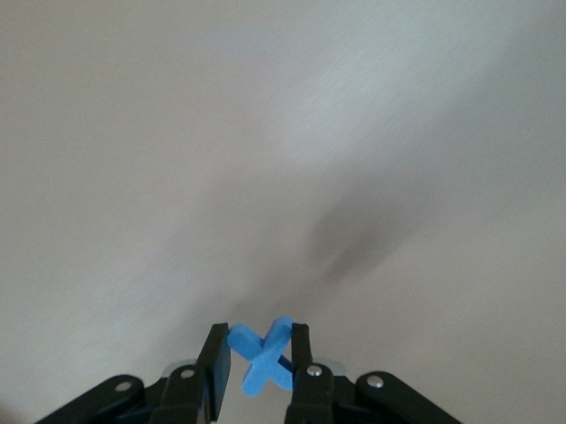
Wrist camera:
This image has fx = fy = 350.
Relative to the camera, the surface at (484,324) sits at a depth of 21 cm.
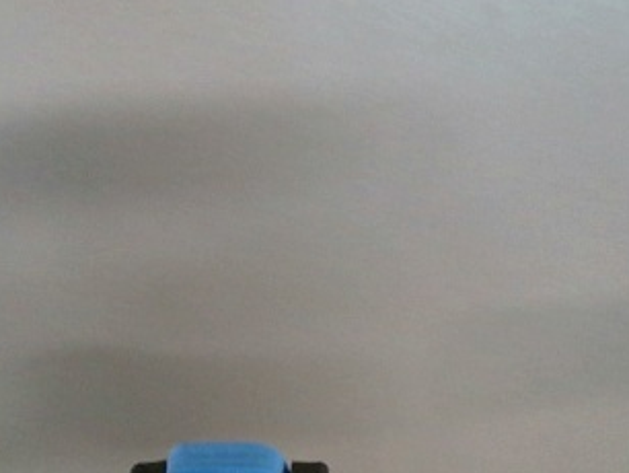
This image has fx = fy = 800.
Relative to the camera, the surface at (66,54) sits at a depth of 24 cm.
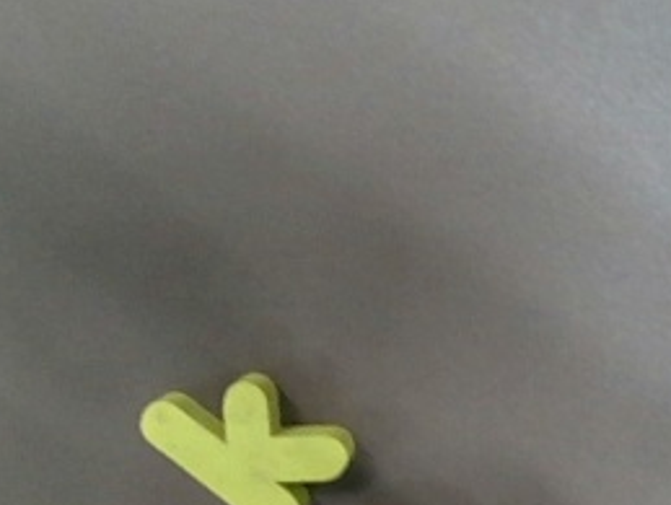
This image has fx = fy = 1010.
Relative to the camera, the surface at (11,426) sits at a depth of 19 cm.
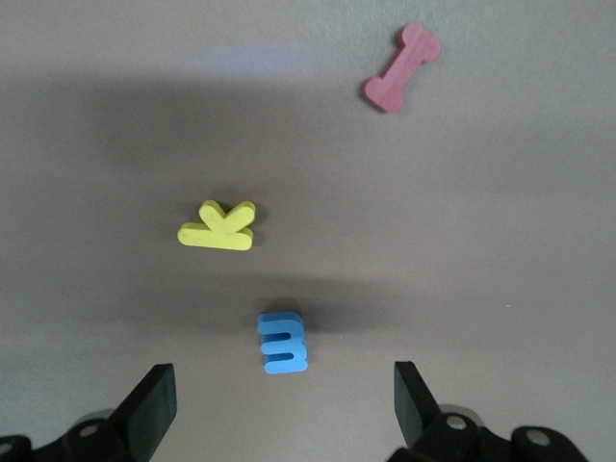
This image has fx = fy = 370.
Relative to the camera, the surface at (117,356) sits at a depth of 20 cm.
